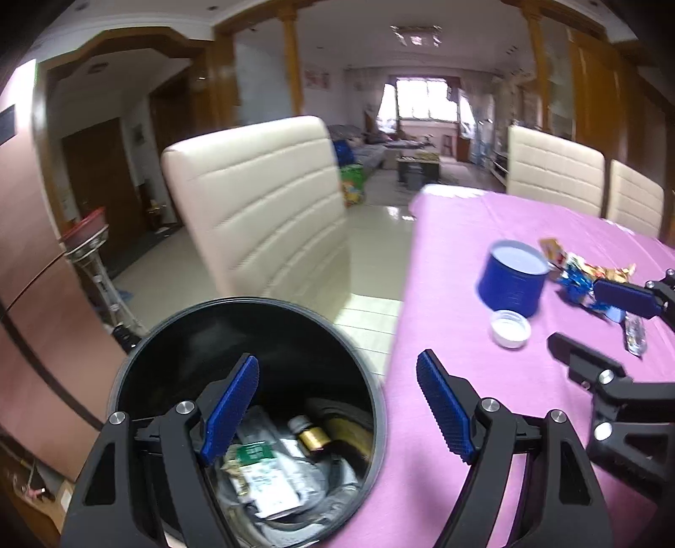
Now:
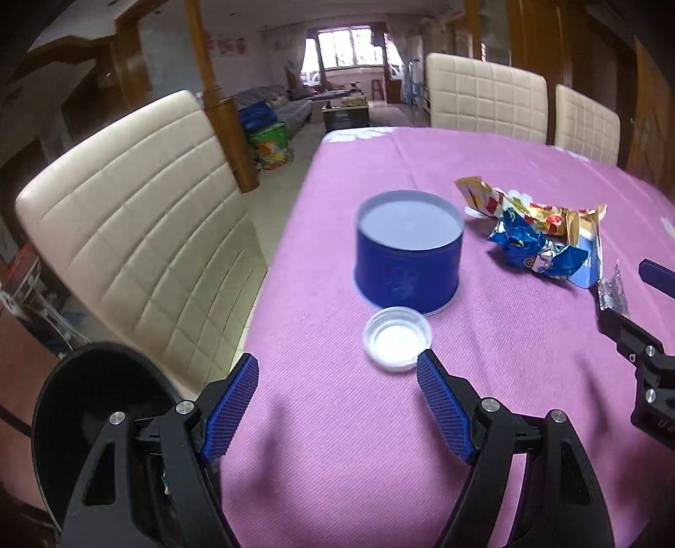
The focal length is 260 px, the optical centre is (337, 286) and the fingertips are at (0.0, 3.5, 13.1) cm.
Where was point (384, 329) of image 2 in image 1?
[502, 321]
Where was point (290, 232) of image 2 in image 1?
[422, 257]
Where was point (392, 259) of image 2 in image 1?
[510, 276]
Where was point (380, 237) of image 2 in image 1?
[506, 264]
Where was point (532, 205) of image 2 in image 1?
[585, 264]
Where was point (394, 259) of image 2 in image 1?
[511, 277]
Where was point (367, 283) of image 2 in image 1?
[489, 293]
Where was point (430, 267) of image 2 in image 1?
[529, 287]
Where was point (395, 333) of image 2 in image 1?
[509, 324]
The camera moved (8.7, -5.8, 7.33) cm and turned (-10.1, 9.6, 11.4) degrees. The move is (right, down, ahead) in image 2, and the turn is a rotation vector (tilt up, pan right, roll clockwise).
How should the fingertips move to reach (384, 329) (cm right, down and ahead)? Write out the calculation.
Match in image 1: (502, 321)
Lens distortion: large, but it has little effect on this depth
Without the rotation = (502, 321) rotated by (10.1, -9.6, -11.4) degrees = (446, 248)
Disparity in y = 248 - 329 = -81 px
Pixels from centre = 248 - 286 = -38 px
Depth = (focal length * move down - pixels from centre * move ahead) / disparity = (260 * (-5.8) - (-38) * 7.33) / (-81) = (-1508 - (-278.54)) / (-81) = -1229.46 / (-81) = 15.2 cm
Right of the camera = (x - centre x) * depth / focal length = (384 - 337) * 15.2 / 260 = 2.7 cm
Down from the camera = (y - centre y) * depth / focal length = (329 - 286) * 15.2 / 260 = 2.5 cm
From the fingertips = (right, down, depth) - fingertips = (2.7, 2.5, 15.2) - (0.0, 3.5, 13.1) = (2.7, -1.0, 2.1) cm
If I closed now, would that point be between the fingertips? no
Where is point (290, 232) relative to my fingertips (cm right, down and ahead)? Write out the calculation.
Match in image 1: (422, 257)
Lens distortion: small
Without the rotation = (422, 257) rotated by (10.1, -9.6, -11.4) degrees = (367, 199)
Disparity in x = 367 - 290 = 77 px
Pixels from centre = 367 - 337 = 30 px
Depth = (focal length * move right - pixels from centre * move ahead) / disparity = (260 * 8.7 - 30 * 7.33) / 77 = (2262 - 219.9) / 77 = 2042.1 / 77 = 26.5 cm
Right of the camera: about -5.0 cm
Down from the camera: about -5.7 cm
From the fingertips = (right, down, depth) - fingertips = (-5.0, -5.7, 26.5) - (0.0, 3.5, 13.1) = (-5.0, -9.2, 13.4) cm
If I closed now, would that point be between the fingertips? no
